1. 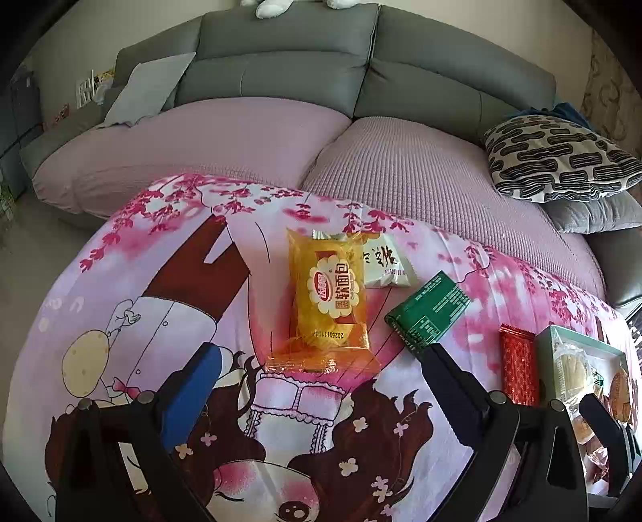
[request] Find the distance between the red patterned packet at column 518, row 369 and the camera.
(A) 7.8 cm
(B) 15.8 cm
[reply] B
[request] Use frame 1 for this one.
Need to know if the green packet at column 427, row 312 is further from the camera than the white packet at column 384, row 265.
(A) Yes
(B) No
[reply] B
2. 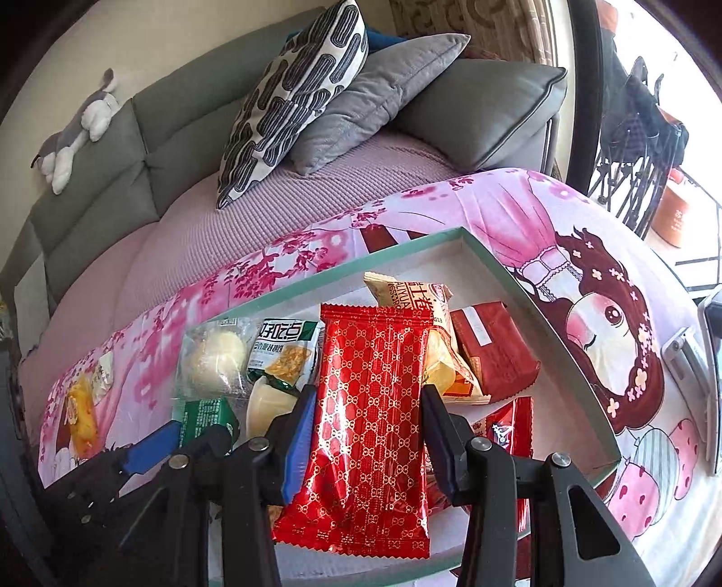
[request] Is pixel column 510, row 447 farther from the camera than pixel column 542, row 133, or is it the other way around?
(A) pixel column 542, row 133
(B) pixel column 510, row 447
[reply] A
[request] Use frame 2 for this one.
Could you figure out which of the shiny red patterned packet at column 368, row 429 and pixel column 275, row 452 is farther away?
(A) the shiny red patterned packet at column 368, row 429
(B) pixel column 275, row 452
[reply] A
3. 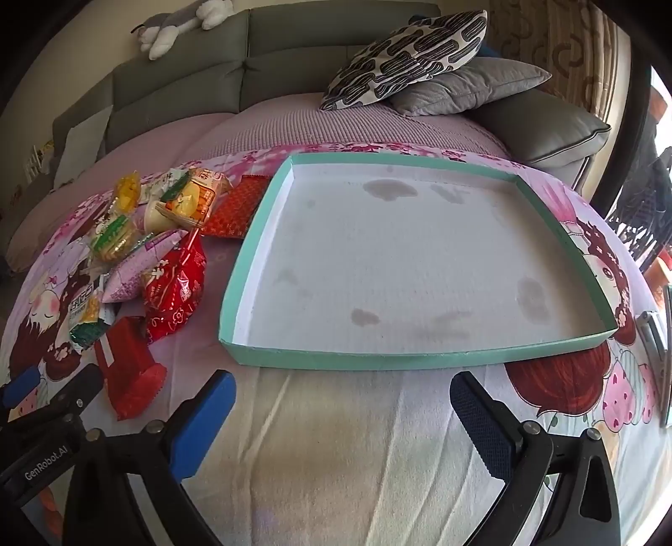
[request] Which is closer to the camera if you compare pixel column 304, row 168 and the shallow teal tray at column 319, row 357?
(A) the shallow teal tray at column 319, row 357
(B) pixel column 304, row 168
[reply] A
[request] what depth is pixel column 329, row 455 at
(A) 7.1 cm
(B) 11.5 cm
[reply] B
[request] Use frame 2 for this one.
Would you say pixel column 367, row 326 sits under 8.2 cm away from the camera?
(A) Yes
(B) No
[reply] B
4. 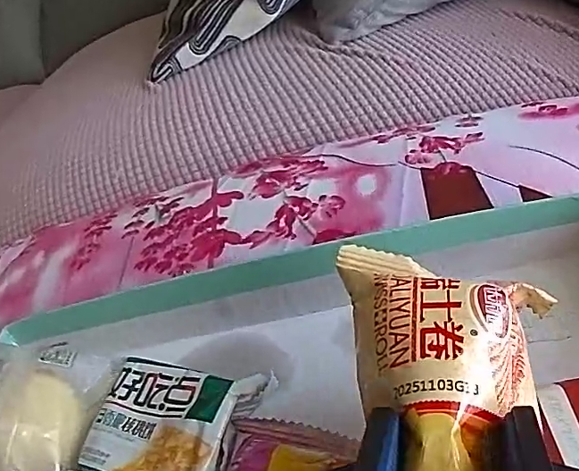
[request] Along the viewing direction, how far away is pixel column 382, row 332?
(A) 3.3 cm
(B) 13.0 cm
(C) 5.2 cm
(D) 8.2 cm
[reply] B
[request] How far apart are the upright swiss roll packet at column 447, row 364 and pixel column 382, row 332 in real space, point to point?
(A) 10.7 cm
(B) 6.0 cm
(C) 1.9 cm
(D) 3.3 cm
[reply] C
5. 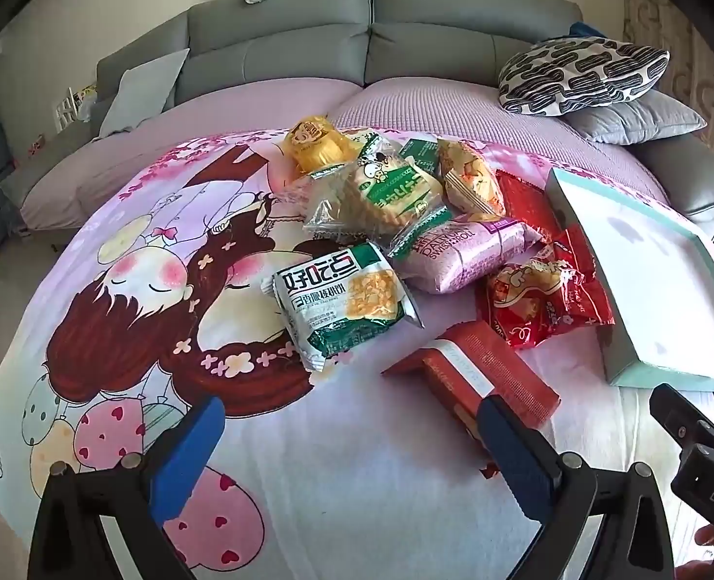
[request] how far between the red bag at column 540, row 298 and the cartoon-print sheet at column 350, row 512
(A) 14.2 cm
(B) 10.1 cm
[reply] A
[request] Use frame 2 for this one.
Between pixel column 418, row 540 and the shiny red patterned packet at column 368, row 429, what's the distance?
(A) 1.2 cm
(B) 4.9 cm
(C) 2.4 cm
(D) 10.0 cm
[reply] B
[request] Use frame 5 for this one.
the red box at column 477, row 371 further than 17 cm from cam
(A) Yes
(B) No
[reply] B
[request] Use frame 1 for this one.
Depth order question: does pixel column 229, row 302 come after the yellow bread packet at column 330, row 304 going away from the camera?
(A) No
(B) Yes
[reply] B
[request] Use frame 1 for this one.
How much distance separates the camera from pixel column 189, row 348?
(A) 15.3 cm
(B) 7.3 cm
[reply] A
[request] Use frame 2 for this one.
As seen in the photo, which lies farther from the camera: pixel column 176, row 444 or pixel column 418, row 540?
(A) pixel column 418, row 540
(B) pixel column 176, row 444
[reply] B
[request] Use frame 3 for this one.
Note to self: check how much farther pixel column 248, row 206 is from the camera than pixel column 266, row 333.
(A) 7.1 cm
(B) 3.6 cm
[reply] A
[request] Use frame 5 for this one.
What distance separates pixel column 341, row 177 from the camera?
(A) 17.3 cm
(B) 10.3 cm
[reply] A
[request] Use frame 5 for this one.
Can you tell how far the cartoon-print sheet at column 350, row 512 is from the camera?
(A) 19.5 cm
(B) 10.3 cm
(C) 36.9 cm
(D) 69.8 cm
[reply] B
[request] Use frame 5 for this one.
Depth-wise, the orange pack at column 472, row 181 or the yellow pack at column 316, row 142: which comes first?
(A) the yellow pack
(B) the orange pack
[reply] B
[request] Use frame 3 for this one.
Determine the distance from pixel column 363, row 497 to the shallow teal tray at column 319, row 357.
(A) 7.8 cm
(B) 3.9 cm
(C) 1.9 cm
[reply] A
